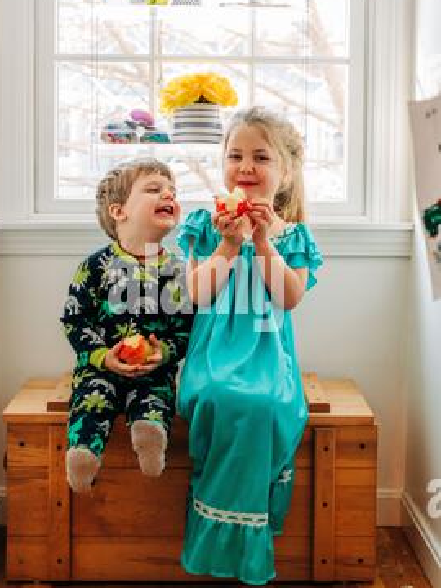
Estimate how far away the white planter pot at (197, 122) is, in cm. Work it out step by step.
Opposite edges: (172, 123), (223, 123)
True size ≈ 13.8 cm
Size in pixels = 223 - 172 = 51 px
Focal length ≈ 1050 px
Depth = focal length · true size / size in pixels = 1050 · 13.8 / 51 = 284.1 cm
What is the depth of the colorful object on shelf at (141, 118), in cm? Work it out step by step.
Opposite edges: (128, 113), (154, 123)
True size ≈ 7.7 cm
Size in pixels = √((154 - 128)² + (123 - 113)²) = 28 px
Depth = focal length · true size / size in pixels = 1050 · 7.7 / 28 = 288.8 cm
